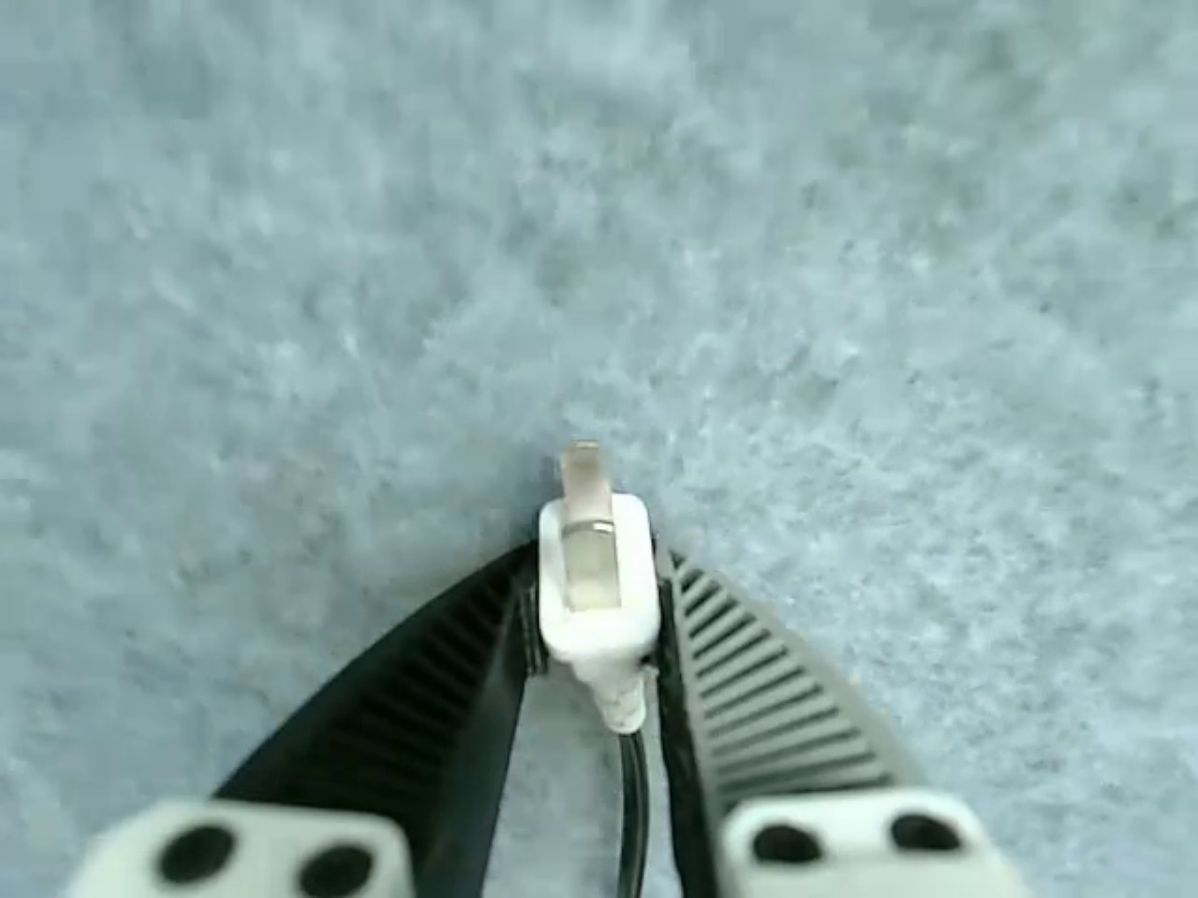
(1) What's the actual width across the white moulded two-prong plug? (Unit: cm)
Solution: About 1.5 cm
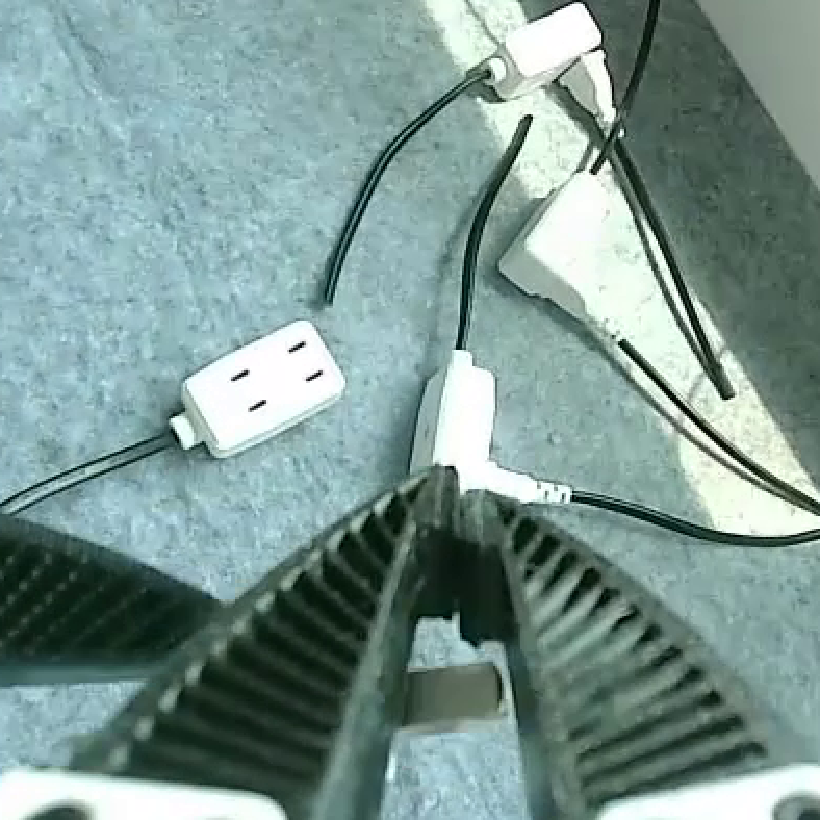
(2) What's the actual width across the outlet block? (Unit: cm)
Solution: About 2.9 cm
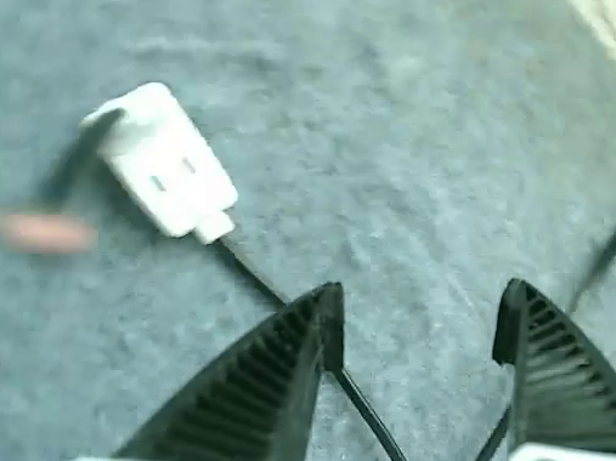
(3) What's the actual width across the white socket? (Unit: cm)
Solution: About 3.1 cm
